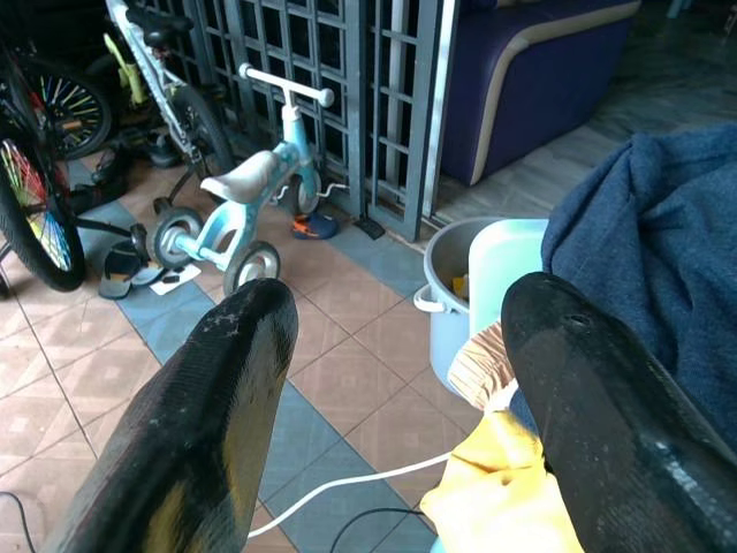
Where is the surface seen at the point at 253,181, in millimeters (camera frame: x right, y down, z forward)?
(-287, -224, 1123)

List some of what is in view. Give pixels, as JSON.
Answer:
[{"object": "grey bucket", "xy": [455, 288]}]

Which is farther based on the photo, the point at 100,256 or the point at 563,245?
the point at 100,256

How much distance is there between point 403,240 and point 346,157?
283 millimetres

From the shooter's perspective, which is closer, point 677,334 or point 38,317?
point 677,334

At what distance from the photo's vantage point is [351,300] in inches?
45.41

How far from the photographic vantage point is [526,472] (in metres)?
0.209

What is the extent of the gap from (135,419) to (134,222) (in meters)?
1.443

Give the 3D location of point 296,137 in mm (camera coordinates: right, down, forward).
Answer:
(-200, -357, 1218)

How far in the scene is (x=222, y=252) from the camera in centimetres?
117.9

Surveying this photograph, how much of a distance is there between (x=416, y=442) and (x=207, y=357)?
0.891m

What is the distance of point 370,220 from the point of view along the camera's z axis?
134.5 cm

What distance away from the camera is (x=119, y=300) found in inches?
45.46

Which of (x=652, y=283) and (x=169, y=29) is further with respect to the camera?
(x=169, y=29)

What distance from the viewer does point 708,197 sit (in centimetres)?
21.4

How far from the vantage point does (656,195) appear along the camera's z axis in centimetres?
23.0

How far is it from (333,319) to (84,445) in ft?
1.833

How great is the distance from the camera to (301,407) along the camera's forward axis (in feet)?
3.134
